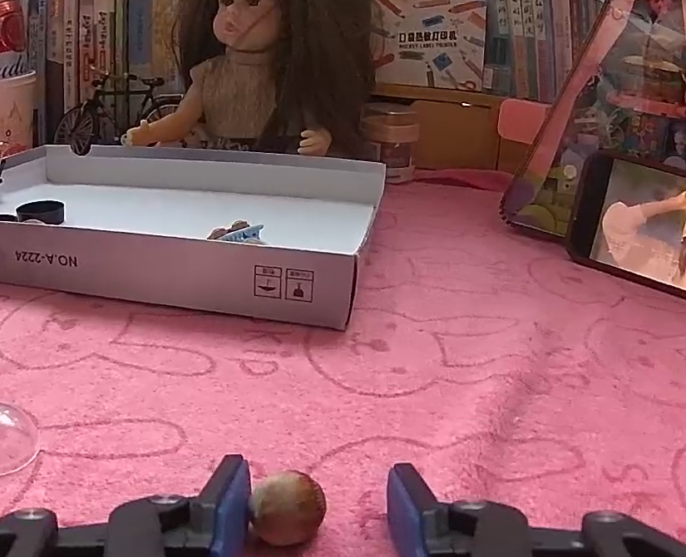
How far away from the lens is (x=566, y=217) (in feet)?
1.434

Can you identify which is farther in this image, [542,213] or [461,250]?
[542,213]

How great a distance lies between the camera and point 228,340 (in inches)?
10.33

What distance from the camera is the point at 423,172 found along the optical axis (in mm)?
610

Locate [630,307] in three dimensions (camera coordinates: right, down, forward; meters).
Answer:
(0.169, 0.015, 0.337)

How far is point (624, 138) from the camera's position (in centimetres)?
41.1

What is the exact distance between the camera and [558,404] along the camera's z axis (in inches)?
9.14

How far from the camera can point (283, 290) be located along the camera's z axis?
27.4 centimetres

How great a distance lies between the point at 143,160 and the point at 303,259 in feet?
0.944

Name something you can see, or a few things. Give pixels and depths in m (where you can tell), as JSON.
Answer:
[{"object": "black ring", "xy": [40, 209]}, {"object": "doll", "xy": [256, 61], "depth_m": 0.523}, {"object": "pink counter", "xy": [492, 394], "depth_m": 0.235}, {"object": "shallow grey box", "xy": [127, 273], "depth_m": 0.280}, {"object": "small brown ball", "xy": [289, 507], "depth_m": 0.150}]

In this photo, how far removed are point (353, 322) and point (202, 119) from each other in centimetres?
35.5

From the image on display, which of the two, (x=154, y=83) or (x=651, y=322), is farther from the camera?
(x=154, y=83)

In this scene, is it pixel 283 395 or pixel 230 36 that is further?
pixel 230 36

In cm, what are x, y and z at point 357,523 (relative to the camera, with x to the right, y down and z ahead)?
(0.5, 6.8, 16.3)

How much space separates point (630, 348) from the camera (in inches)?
11.23

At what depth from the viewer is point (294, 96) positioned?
51.7 centimetres

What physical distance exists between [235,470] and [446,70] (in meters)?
0.553

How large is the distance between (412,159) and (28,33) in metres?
0.453
